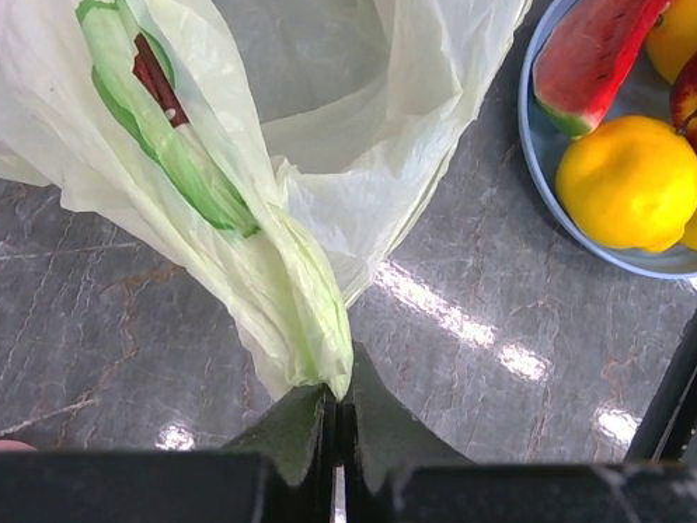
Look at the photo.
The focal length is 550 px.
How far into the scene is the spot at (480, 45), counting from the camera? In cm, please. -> ~21.5 centimetres
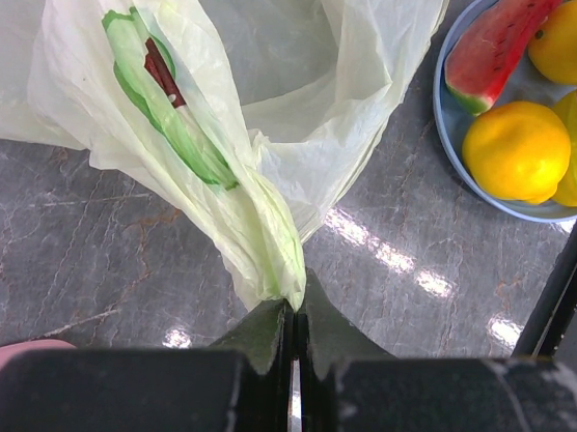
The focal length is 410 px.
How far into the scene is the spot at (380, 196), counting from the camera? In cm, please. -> ~32.3 centimetres
